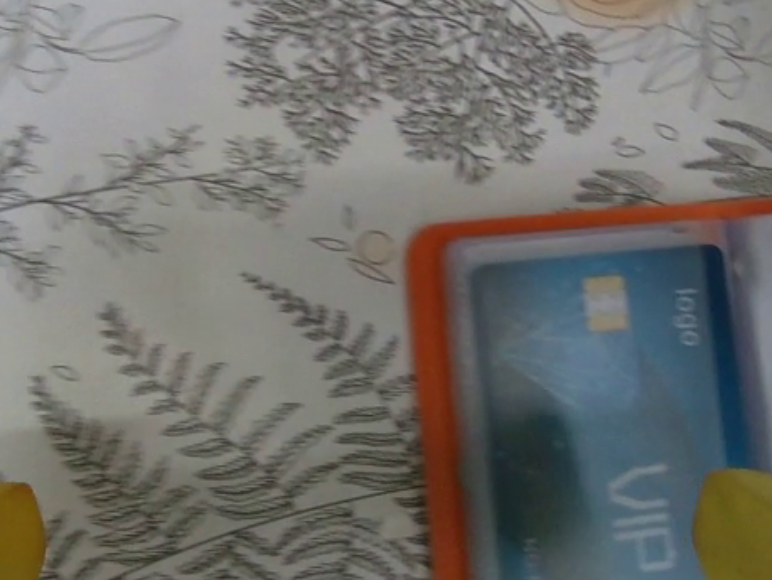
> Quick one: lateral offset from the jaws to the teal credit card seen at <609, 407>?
1.9 inches to the right
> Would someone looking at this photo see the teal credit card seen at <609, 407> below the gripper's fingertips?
no
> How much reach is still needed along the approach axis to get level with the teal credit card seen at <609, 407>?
1.5 inches
